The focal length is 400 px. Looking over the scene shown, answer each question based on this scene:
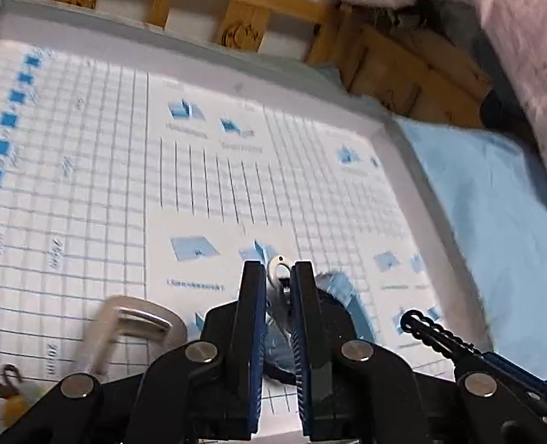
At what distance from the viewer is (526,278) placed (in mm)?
326

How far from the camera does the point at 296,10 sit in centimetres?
97.4

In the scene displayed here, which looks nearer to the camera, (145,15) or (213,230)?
(213,230)

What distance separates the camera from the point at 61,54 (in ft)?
0.745

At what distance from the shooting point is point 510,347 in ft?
0.886

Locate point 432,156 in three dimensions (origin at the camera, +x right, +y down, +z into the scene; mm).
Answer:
(181, -71, 426)

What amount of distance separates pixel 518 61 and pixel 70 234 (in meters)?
0.617

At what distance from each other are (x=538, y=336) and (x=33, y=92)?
41.5cm

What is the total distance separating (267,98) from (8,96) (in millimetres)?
195

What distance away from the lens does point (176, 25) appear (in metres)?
0.935

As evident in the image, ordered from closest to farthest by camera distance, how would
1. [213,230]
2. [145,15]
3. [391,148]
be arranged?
[213,230], [391,148], [145,15]

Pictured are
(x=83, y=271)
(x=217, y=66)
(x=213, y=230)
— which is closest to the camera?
(x=83, y=271)

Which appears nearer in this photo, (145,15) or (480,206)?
(480,206)

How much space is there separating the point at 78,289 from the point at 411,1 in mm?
844

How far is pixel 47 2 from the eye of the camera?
20.2cm

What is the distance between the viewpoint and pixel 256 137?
0.287 meters

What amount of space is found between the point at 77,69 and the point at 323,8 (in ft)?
3.114

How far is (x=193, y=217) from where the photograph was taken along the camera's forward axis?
8.71 inches

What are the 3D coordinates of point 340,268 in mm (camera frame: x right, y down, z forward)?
(44, 31, 260)

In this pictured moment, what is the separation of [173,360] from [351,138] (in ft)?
1.028

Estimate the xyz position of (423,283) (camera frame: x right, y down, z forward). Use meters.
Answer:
(0.118, 0.051, 0.300)

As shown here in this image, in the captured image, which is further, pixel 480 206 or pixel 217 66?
pixel 480 206

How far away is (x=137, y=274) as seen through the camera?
18.6cm
